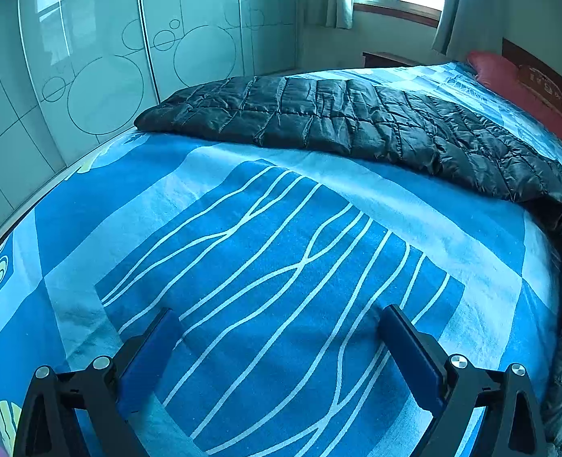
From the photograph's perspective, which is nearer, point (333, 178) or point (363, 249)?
point (363, 249)

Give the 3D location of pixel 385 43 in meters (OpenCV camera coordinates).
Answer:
(0.772, -1.390, 1.343)

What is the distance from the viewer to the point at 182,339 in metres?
0.102

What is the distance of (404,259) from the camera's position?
0.123 metres

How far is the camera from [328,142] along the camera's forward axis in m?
0.180

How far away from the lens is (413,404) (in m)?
0.077

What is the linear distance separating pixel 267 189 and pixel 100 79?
165.3cm

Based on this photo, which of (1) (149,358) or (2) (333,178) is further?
(2) (333,178)

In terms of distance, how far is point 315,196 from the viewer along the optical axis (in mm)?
152

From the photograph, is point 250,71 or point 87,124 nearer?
point 87,124

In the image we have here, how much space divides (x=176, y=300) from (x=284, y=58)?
7.824 ft

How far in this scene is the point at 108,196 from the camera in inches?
6.35

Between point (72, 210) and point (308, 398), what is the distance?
0.715 feet

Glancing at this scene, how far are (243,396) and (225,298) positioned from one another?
0.047 meters

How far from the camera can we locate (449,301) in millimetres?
105

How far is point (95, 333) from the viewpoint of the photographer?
3.93 inches

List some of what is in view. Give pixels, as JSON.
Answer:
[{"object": "wooden headboard", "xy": [551, 79]}]

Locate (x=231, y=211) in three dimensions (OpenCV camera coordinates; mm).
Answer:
(-30, -10, 147)
